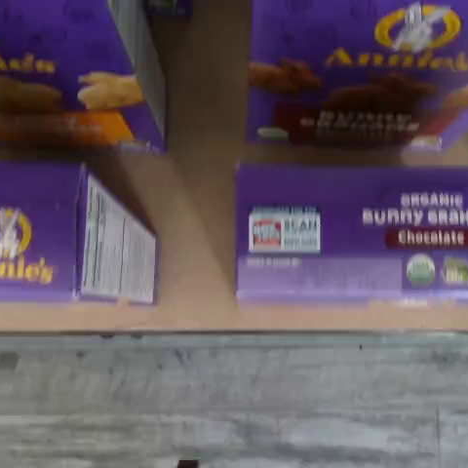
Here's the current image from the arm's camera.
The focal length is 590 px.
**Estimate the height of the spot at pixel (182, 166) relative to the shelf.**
It's 0.0 cm up.

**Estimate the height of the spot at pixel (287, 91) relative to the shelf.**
Its height is 10.2 cm.

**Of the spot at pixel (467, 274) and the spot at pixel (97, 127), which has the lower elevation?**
It's the spot at pixel (97, 127).

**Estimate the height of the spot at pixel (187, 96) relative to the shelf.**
Its height is 0.0 cm.

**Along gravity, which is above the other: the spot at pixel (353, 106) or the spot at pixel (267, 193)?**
It's the spot at pixel (267, 193).

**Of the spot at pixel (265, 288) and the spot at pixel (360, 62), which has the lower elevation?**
The spot at pixel (360, 62) is lower.

